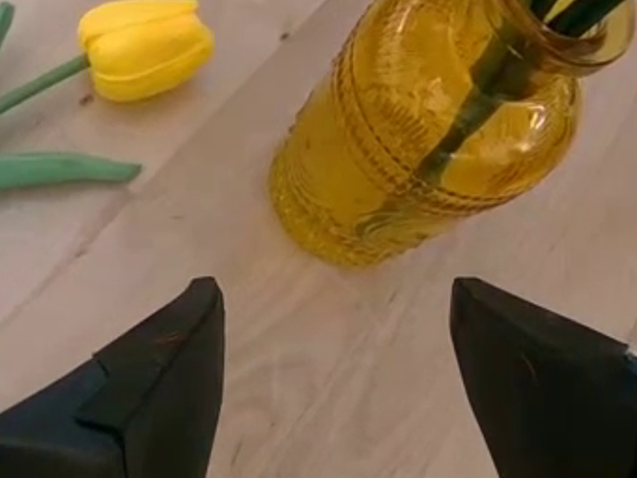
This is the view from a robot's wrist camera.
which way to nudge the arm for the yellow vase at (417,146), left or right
right
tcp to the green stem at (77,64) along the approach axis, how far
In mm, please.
112 millimetres
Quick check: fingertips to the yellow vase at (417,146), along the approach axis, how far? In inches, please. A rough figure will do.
2 inches
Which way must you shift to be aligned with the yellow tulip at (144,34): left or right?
left
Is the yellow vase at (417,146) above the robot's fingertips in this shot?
yes
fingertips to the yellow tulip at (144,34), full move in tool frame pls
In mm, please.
left by 55 millimetres, up by 41 millimetres, forward by 112 millimetres
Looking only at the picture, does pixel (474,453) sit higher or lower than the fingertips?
lower
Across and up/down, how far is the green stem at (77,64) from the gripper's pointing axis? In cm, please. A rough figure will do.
left by 8 centimetres, up by 3 centimetres
